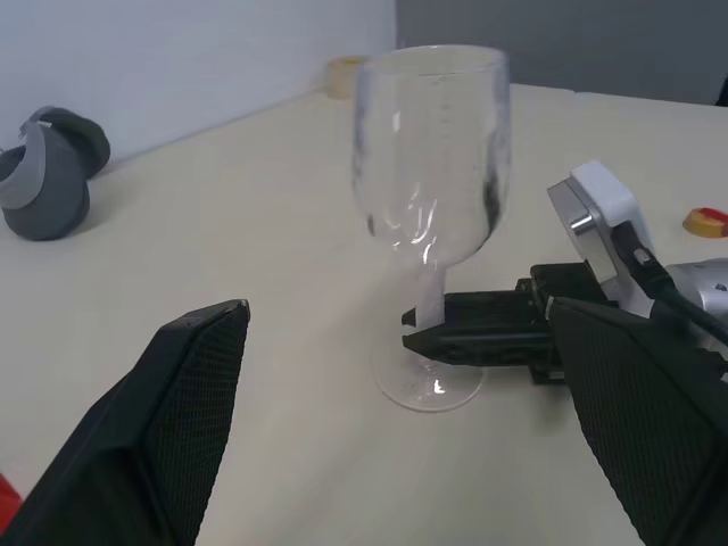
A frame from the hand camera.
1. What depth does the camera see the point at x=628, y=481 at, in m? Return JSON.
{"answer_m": 0.074}
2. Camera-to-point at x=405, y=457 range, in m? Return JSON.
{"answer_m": 0.231}
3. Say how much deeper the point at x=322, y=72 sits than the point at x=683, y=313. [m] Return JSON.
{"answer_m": 0.642}
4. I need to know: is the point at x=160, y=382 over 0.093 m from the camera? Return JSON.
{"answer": false}
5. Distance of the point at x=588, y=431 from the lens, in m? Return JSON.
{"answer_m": 0.087}
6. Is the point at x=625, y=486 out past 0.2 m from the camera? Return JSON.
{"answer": false}
